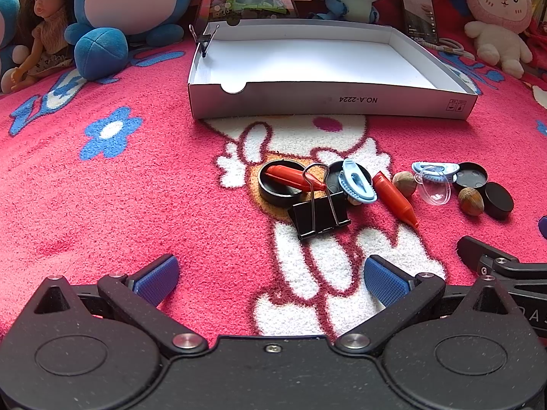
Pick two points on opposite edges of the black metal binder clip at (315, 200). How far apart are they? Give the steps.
Real span ≈ 4.0 cm
Edge pixels: (305, 168), (326, 231)
Apparent span = √((326 - 305)² + (231 - 168)²) = 66 px
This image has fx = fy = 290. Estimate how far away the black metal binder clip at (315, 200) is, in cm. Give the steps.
Distance = focal length · real span / apparent span = 290 · 4.0 / 66 = 17.6 cm
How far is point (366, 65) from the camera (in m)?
0.336
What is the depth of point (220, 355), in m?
0.055
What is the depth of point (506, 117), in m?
0.279
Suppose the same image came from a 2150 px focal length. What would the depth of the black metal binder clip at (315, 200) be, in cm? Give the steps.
Distance = focal length · real span / apparent span = 2150 · 4.0 / 66 = 130.3 cm
